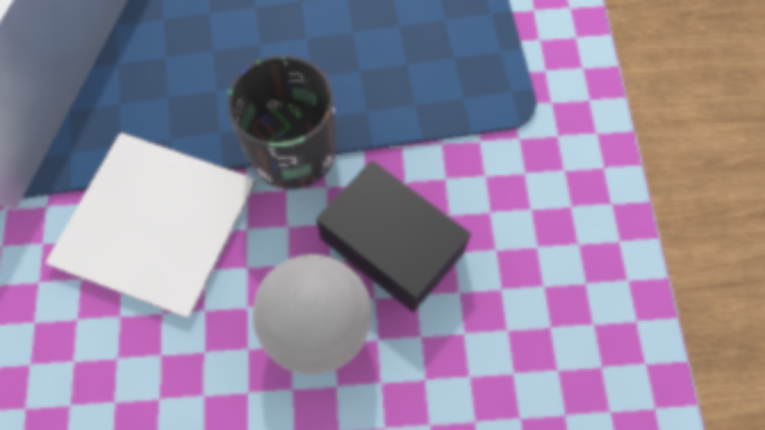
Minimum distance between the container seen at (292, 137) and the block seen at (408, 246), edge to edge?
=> around 1.4 centimeters
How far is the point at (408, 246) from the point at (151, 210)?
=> around 10.1 centimeters
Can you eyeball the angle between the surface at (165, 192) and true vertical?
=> around 90°
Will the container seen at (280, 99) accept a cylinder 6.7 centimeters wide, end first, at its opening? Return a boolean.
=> false
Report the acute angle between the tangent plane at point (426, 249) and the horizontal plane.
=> around 0°
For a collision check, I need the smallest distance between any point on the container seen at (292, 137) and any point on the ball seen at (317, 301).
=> around 3.5 centimeters
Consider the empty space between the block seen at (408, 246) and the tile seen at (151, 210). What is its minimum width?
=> around 3.2 centimeters
